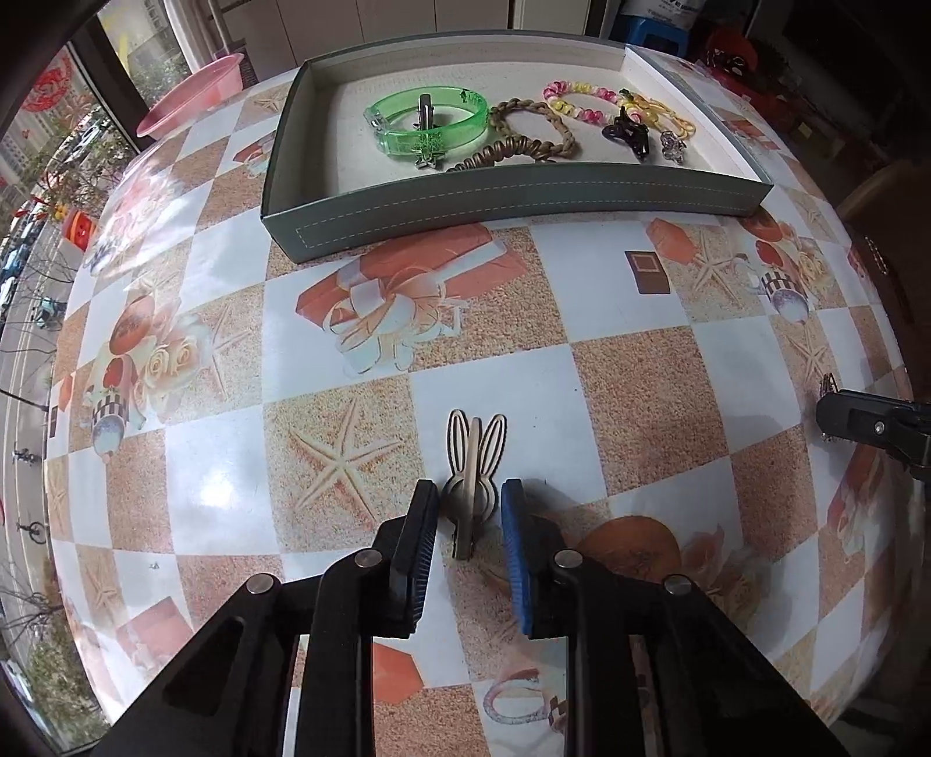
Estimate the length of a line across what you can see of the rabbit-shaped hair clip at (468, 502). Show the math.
Physical span: about 5.2 cm
Endpoints: (462, 559), (478, 417)
Span in pixels = sqrt((478 - 462)^2 + (559 - 417)^2) = 143 px
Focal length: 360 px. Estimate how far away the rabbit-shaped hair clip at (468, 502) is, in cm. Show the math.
Distance from the camera = focal length * physical span / span in pixels = 360 * 5.2 / 143 = 13.1 cm
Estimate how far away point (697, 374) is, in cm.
13.7
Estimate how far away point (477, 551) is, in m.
0.121
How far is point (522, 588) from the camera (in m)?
0.074
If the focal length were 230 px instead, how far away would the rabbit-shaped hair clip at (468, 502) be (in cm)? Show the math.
Distance from the camera = focal length * physical span / span in pixels = 230 * 5.2 / 143 = 8.4 cm
